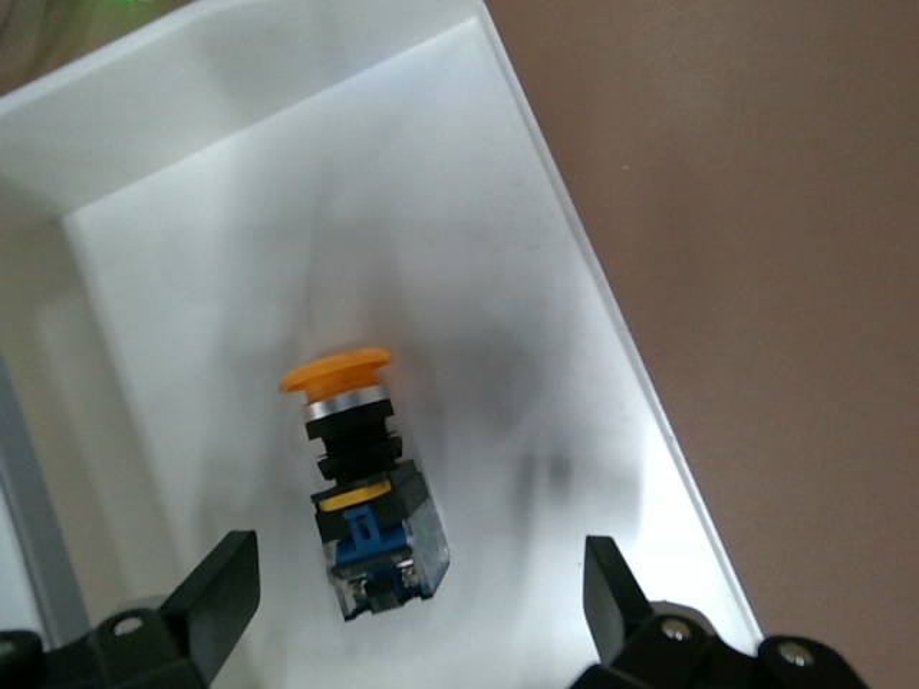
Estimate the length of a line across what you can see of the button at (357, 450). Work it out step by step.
Real size: about 8.1 cm
Edges: (331, 356), (400, 606)
Size in pixels = sqrt((400 - 331)^2 + (606 - 356)^2) = 259 px
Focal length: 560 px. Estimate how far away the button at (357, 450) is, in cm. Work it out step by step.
Distance = focal length * real size / size in pixels = 560 * 8.1 / 259 = 17.5 cm
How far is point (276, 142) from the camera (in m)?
0.216
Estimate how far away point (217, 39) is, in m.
0.171
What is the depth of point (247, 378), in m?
0.214
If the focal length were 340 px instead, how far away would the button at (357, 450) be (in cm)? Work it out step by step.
Distance = focal length * real size / size in pixels = 340 * 8.1 / 259 = 10.6 cm
